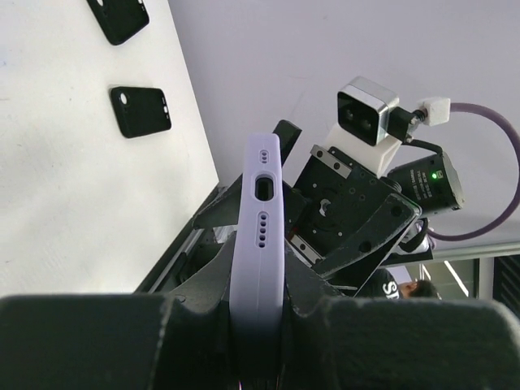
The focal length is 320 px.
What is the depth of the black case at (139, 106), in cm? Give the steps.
Real span ≈ 7.3 cm
Opposite edges: (135, 87), (146, 134)
Apparent span = √((146 - 135)² + (134 - 87)²) = 48 px
Depth = focal length · real span / apparent span = 320 · 7.3 / 48 = 48.7 cm
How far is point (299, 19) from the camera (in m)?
0.700
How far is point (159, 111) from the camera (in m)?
0.562
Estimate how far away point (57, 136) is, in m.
0.347
